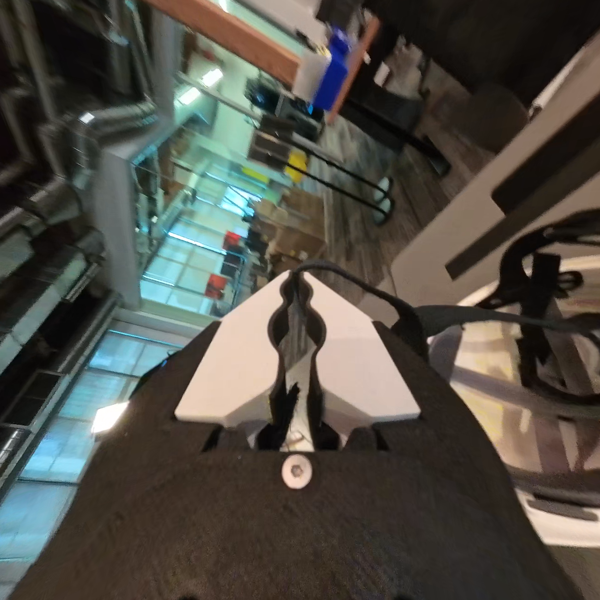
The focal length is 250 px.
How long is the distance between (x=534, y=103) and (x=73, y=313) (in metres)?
5.296

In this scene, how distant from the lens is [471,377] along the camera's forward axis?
295 millimetres

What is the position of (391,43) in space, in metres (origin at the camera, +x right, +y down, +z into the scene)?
(0.456, -1.286, 1.261)

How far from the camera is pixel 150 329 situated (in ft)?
16.127

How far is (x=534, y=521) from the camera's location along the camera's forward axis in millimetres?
176

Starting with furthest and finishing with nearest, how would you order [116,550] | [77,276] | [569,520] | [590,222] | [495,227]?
[77,276] → [495,227] → [590,222] → [569,520] → [116,550]

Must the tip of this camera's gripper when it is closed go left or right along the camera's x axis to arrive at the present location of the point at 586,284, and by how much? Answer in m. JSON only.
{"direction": "right", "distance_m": 0.290}

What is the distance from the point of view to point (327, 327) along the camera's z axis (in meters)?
0.094

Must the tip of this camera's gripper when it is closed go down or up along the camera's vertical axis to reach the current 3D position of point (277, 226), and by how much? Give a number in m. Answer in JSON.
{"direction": "up", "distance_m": 1.121}

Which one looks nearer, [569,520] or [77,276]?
[569,520]

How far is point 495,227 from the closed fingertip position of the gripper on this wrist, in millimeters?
472

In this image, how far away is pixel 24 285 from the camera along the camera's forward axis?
2538 millimetres

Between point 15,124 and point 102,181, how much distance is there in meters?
0.759

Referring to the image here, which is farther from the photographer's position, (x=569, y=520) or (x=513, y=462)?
(x=513, y=462)

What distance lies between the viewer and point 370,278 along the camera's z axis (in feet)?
6.893

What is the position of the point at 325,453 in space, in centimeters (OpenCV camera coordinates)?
(0.5, 3.2, 5.3)

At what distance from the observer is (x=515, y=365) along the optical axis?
0.324 m

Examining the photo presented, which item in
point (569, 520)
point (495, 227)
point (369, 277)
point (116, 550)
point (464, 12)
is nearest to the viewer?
point (116, 550)

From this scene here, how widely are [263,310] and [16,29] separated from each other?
3338mm

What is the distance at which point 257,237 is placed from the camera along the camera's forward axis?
4.937m

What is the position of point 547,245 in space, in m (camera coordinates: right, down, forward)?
(0.235, -0.052, 0.239)

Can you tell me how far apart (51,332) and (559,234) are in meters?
5.021

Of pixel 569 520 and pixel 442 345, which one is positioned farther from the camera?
pixel 442 345

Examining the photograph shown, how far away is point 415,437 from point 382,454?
1.2cm

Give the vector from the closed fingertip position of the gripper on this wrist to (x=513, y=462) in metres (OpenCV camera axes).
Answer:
(0.249, 0.205, 0.141)

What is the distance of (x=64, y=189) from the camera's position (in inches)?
96.78

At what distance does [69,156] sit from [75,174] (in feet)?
0.543
